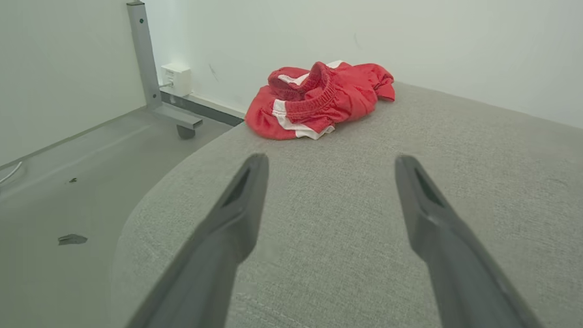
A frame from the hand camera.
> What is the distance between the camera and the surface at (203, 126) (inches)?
42.9 inches from the camera.
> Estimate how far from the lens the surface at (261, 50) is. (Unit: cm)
The surface at (261, 50) sits about 88.8 centimetres away.
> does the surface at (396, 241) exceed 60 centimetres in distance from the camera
No.
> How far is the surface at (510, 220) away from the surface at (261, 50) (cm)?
About 77.0 centimetres.
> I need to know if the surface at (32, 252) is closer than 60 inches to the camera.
Yes.
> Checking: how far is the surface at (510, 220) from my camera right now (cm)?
Around 27.6 centimetres.
